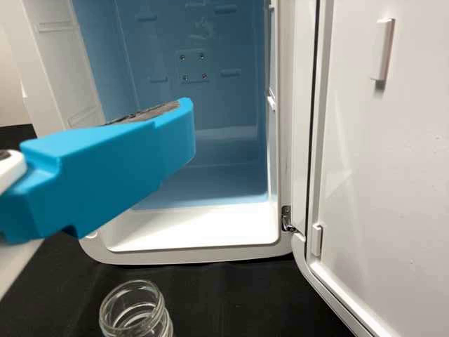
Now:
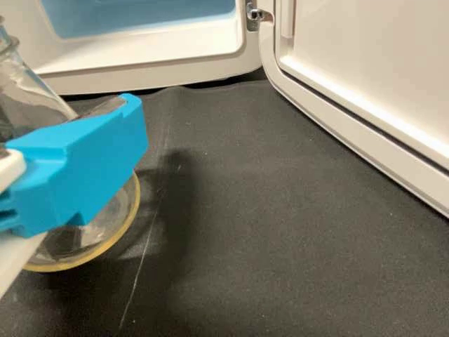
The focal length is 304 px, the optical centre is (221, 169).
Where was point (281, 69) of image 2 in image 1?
[311, 271]
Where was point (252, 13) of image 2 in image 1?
[287, 227]
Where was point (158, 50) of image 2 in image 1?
[210, 232]
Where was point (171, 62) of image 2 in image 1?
[222, 246]
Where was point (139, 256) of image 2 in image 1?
out of view
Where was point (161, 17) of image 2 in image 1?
[208, 194]
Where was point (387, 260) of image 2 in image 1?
out of view
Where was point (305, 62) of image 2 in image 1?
[330, 275]
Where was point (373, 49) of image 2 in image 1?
[382, 298]
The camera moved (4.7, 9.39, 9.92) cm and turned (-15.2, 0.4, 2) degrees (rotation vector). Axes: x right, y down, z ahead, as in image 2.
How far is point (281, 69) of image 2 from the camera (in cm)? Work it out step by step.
Match in image 1: (311, 271)
Lens distortion: small
With the camera's turn undone = (311, 271) rotated by (15.2, -0.4, -2) degrees = (306, 184)
Shift in y = 184 - 69 = 115 px
Pixels from centre = 184 - 169 = 15 px
Depth = (focal length * move down - pixels from centre * move ahead) / shift = (304 * 9.39 - 15 * 9.92) / 115 = (2854.56 - 148.8) / 115 = 2705.76 / 115 = 23.5 cm
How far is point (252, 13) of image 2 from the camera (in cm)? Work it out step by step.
Match in image 1: (287, 227)
Lens distortion: small
With the camera's turn undone = (287, 227) rotated by (15.2, -0.4, -2) degrees = (284, 143)
Shift in y = 143 - 13 = 130 px
Pixels from centre = 143 - 169 = -26 px
Depth = (focal length * move down - pixels from centre * move ahead) / shift = (304 * 9.39 - (-26) * 9.92) / 130 = (2854.56 - (-257.92)) / 130 = 3112.48 / 130 = 23.9 cm
